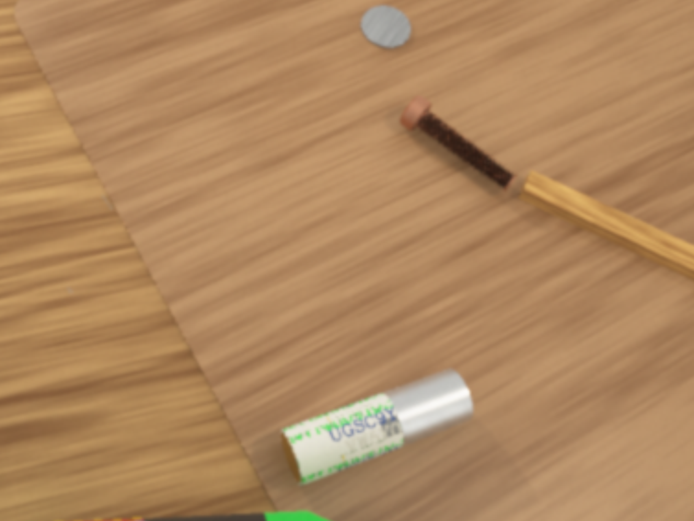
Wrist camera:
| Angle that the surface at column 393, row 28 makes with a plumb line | 90° |
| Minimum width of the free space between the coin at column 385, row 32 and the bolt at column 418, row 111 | 3.4 centimetres |
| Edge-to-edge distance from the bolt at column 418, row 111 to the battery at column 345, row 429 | 8.8 centimetres |
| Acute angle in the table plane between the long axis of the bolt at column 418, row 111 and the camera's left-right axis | 37° |
